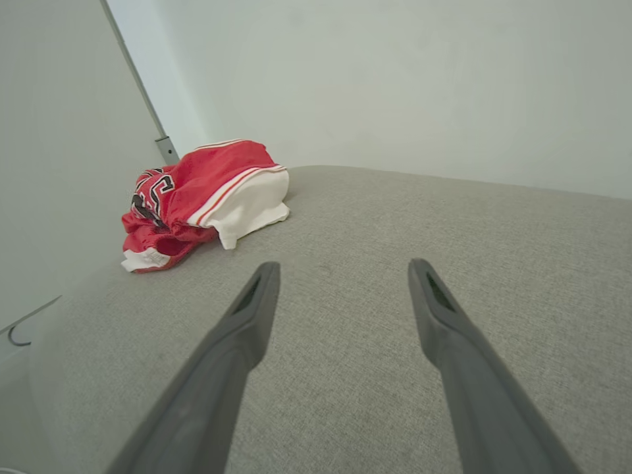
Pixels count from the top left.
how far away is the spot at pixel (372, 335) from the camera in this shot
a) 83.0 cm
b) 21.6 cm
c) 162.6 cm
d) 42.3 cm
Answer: b)
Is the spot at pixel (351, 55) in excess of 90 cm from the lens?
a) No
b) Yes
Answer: a)
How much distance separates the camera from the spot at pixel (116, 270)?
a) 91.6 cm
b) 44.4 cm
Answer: b)
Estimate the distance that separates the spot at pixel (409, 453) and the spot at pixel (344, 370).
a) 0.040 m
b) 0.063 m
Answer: b)
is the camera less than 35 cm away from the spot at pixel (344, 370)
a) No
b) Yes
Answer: b)
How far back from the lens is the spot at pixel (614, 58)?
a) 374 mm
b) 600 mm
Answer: a)
